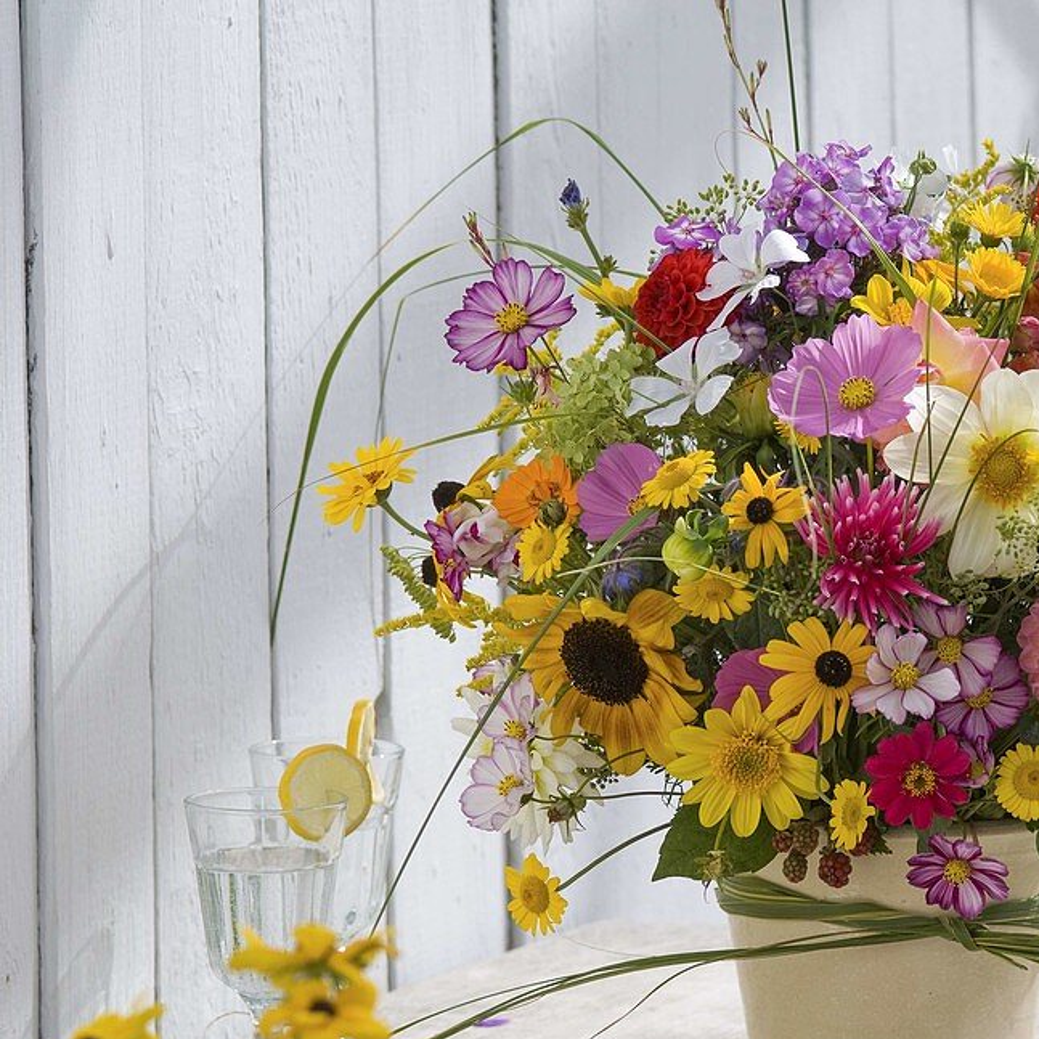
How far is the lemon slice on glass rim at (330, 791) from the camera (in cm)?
213.1
